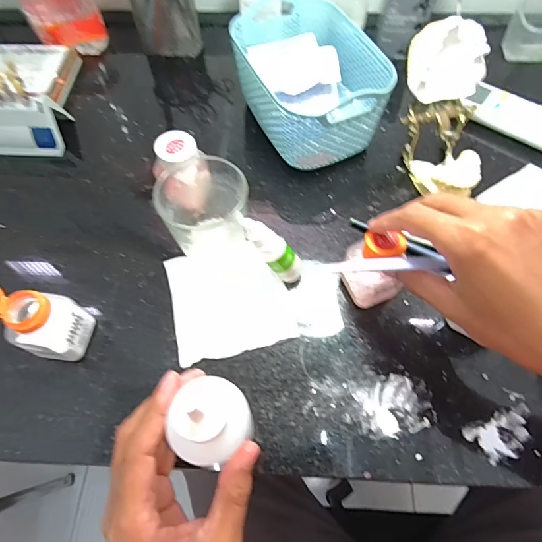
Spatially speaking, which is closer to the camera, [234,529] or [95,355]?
[234,529]

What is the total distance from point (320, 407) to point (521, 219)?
0.193 meters

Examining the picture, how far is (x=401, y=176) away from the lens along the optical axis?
407 mm

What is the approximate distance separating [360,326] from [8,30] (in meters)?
0.723

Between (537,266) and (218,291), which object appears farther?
(218,291)

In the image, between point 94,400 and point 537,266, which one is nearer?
point 537,266

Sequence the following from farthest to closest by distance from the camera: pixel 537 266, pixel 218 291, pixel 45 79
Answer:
pixel 45 79
pixel 218 291
pixel 537 266

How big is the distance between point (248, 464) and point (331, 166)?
0.303 m

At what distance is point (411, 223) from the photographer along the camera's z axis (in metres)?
0.241

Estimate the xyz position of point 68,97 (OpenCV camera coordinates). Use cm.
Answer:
(-24.7, -21.1, 47.0)

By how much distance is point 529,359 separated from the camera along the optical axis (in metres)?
0.211

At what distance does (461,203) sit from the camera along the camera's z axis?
0.235 m

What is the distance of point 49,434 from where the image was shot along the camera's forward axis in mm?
305

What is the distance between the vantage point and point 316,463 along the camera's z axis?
287 mm

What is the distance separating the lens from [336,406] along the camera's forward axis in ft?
1.002

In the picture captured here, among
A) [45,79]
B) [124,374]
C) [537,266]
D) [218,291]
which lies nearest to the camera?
[537,266]

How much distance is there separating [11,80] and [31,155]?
78mm

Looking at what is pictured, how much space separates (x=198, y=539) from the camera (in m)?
0.215

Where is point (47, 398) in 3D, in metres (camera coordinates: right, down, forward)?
(-0.182, 0.104, 0.315)

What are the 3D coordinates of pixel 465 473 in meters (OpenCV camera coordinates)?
(0.142, 0.148, 0.282)

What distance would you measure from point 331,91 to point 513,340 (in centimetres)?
32.5

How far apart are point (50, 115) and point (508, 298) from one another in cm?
44.8

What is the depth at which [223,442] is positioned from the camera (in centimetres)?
20.8
